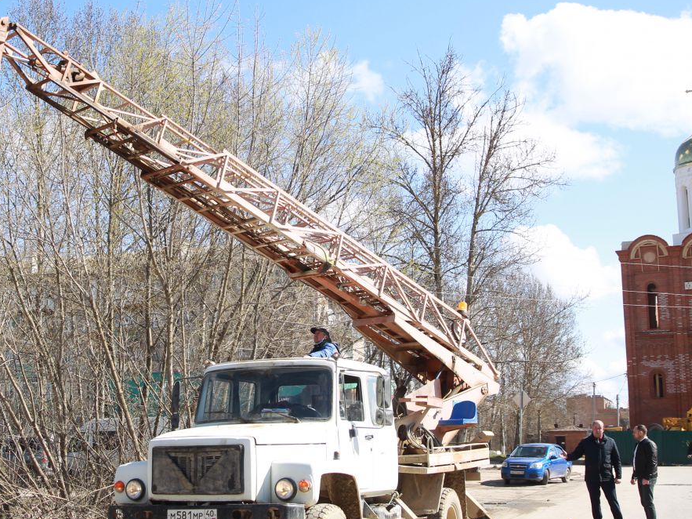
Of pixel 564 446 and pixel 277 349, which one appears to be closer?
pixel 277 349

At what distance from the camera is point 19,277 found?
15446 mm

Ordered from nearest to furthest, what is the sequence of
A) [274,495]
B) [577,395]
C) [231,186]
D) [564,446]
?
[274,495], [231,186], [564,446], [577,395]

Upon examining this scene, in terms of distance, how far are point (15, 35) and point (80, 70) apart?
80 cm

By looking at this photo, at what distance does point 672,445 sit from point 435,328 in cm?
3724

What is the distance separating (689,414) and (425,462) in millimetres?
42579

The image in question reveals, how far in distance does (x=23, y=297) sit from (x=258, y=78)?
5841 millimetres

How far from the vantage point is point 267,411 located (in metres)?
10.1

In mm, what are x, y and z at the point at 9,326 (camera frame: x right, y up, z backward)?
(-5848, -1171, -15683)

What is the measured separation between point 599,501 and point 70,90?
1083 centimetres

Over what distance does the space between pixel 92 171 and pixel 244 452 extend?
27.3ft

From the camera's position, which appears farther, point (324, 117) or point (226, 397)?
point (324, 117)

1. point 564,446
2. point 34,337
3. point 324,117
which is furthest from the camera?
point 564,446

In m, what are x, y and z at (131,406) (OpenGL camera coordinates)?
(-3.74, -2.57, -15.93)

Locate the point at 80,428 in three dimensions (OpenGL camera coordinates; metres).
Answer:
(-4.62, -2.94, -15.82)

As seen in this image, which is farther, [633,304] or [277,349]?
[633,304]

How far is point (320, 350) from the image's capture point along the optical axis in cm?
1106

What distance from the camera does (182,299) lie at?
52.6ft

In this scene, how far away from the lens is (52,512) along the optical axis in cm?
1282

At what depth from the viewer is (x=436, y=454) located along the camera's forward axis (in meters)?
12.0

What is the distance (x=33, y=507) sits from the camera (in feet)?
42.9

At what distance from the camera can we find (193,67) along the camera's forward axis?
16.3 meters

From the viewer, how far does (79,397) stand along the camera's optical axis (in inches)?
634
